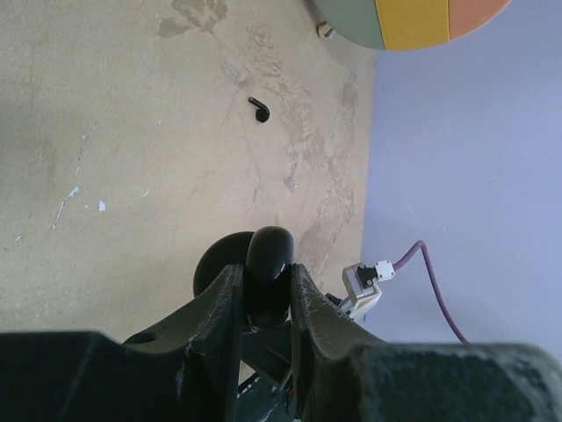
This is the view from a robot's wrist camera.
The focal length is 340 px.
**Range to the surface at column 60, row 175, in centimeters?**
21.2

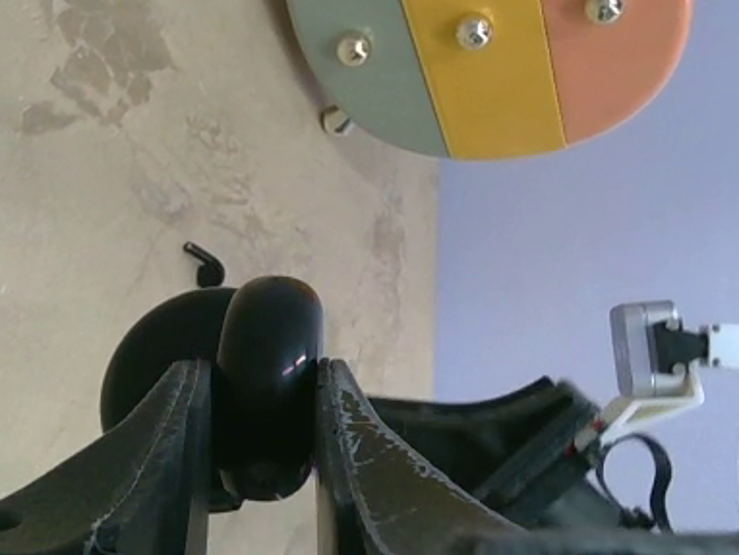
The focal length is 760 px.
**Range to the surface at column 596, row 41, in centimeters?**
45.1

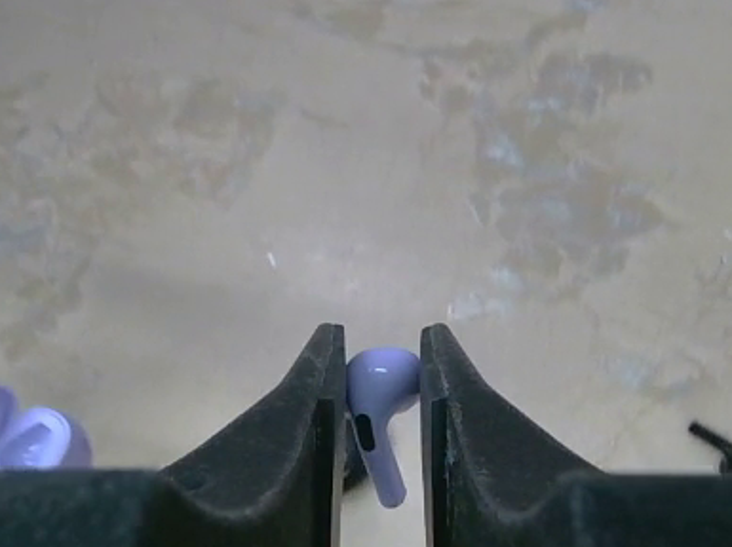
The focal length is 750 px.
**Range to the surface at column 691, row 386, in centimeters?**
32.9

